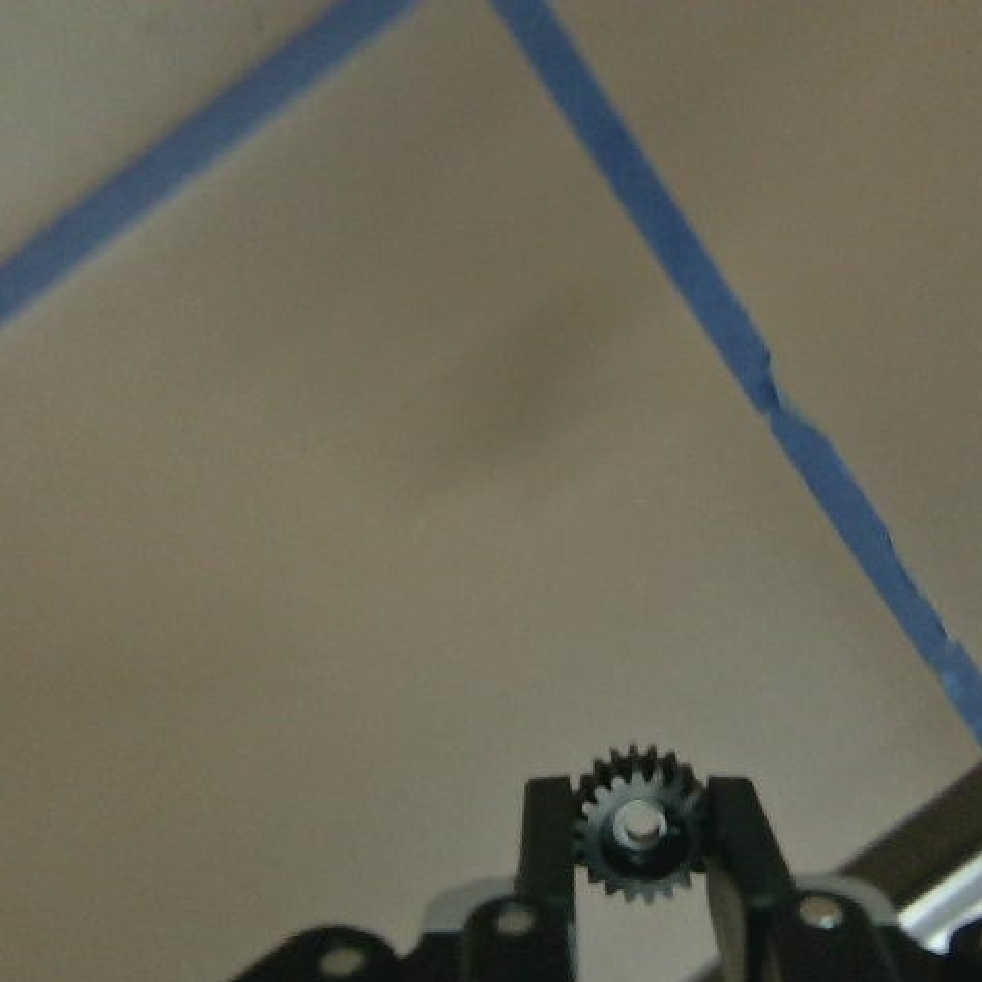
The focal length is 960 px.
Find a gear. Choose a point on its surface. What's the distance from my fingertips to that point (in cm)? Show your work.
Where the fingertips would meet: at (638, 844), depth ≈ 16.0 cm
Gear: at (639, 798), depth ≈ 14.1 cm
Forward = object depth − fingertip depth = 14.1 − 16.0 = -1.9 cm
Right of the fingertips ≈ -0.1 cm
Down from the fingertips ≈ -1.4 cm
Total distance = √(forward² + right² + down²) = √((-1.9)² + (-0.1)² + (-1.4)²) = 2.4 cm
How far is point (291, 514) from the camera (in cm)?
21.8
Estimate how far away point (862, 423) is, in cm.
22.6
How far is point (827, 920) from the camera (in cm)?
10.5
